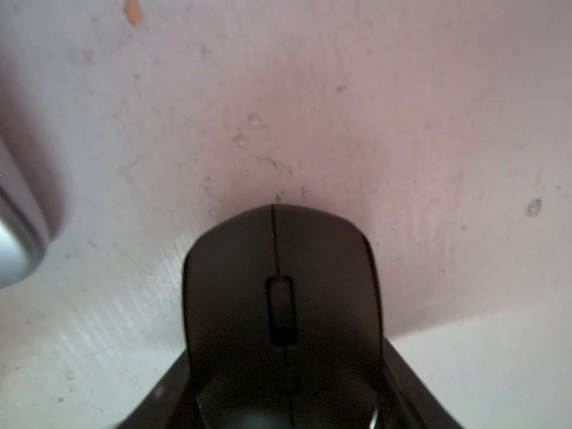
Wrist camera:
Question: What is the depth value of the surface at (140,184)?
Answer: 73 millimetres

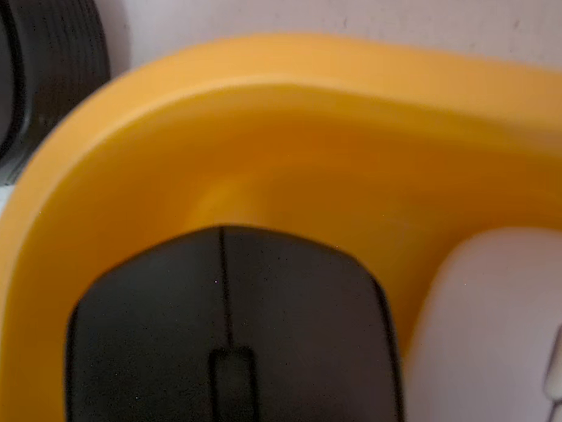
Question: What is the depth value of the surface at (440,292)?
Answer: 94 millimetres

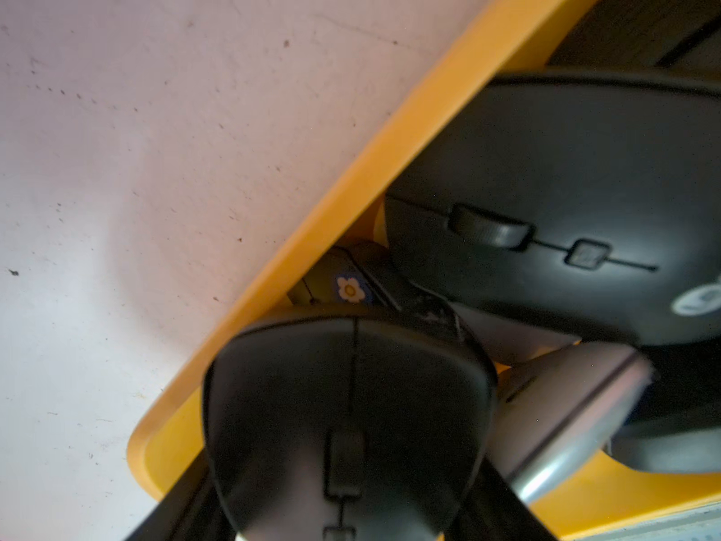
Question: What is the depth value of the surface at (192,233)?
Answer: 124 millimetres

